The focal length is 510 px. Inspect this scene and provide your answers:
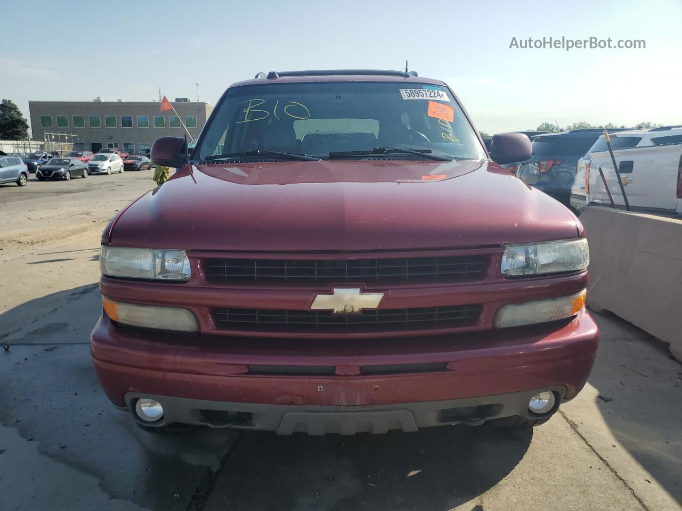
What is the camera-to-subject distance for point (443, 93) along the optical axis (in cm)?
354

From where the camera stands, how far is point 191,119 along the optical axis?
71.8 metres

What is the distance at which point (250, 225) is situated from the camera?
1983 mm

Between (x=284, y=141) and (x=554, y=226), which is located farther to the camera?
(x=284, y=141)

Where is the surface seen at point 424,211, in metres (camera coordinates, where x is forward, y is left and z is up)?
(2.04, -0.33, 0.18)

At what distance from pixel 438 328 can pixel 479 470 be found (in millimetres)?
885

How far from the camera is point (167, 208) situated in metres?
2.18

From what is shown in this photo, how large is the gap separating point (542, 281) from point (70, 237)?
954 centimetres

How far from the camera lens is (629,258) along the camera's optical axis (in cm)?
432

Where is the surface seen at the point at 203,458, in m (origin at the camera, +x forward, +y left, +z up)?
(2.56, 0.69, -1.02)

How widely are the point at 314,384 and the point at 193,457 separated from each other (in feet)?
3.52

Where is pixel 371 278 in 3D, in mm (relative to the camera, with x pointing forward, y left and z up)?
(1963, -115, -89)

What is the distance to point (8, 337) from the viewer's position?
168 inches

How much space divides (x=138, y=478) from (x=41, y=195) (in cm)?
2188

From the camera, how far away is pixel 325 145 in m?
3.11

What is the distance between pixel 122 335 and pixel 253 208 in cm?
75

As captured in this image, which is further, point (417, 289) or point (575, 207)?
point (575, 207)

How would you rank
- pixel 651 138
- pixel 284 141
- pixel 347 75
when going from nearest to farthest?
pixel 284 141 < pixel 347 75 < pixel 651 138

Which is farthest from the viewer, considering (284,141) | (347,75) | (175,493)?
(347,75)

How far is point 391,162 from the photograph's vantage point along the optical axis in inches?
111

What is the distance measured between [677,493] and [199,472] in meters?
2.18

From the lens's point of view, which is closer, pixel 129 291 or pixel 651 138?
pixel 129 291

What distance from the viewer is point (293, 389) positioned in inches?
75.3
